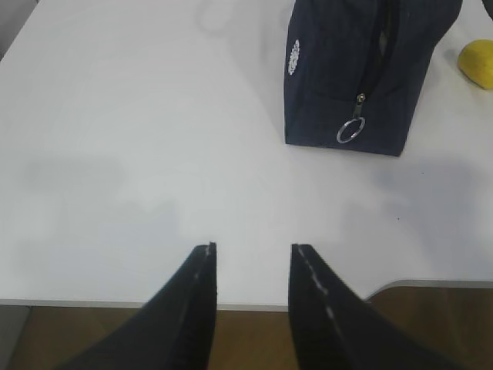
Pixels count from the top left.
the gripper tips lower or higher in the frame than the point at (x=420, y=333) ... Higher.
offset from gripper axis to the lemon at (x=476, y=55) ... Right 0.22 meters, then up 0.05 meters.
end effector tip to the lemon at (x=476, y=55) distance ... 0.38 meters.
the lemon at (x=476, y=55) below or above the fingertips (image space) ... Above.
